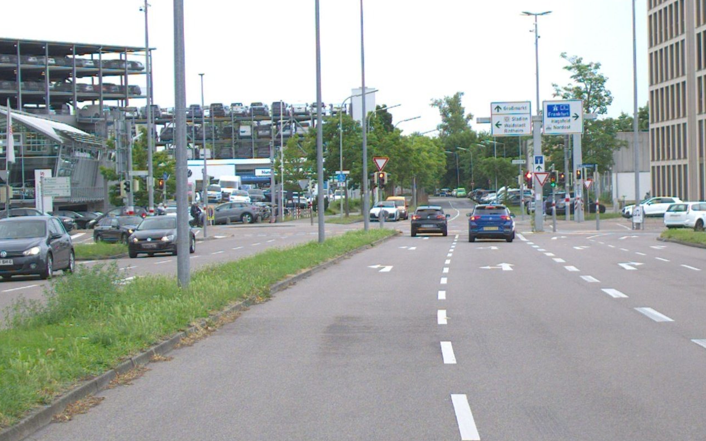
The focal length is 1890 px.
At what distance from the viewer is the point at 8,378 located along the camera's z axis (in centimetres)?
1282

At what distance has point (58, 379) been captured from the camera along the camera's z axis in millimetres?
14181

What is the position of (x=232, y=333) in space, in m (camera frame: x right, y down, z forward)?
(-1.40, 1.29, 21.85)

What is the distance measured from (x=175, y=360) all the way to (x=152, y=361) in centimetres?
41

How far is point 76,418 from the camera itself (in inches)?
526

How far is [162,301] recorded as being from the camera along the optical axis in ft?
77.1

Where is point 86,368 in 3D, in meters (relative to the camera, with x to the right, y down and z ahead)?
(-2.14, 1.18, 15.25)

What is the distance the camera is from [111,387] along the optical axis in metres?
15.3

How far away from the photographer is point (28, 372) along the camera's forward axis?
546 inches

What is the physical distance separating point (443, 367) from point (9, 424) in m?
6.49

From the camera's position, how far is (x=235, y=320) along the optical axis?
23.8 m

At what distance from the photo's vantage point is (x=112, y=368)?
52.1ft

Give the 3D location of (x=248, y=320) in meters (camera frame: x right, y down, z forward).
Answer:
(-1.32, 1.25, 23.84)

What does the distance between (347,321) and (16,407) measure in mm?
11589

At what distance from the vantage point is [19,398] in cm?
1262
